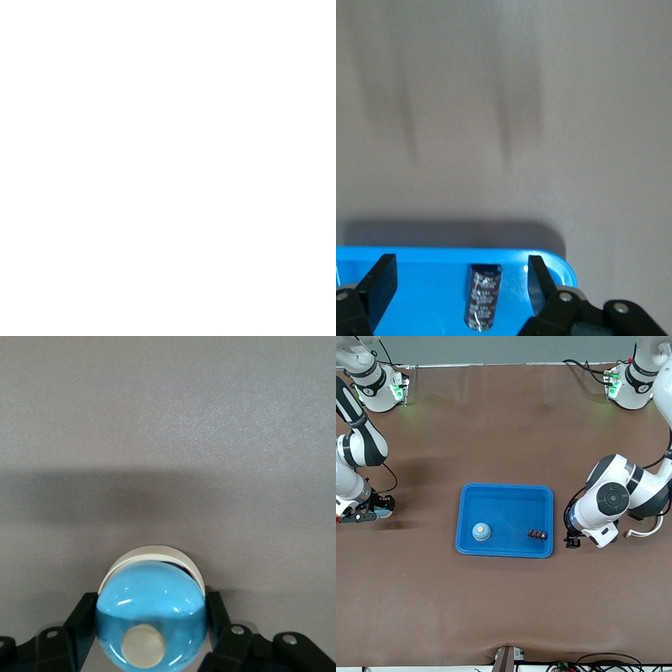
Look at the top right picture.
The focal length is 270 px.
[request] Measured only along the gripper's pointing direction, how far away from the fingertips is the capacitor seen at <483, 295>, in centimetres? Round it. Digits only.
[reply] 7
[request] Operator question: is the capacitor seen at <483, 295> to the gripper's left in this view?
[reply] No.
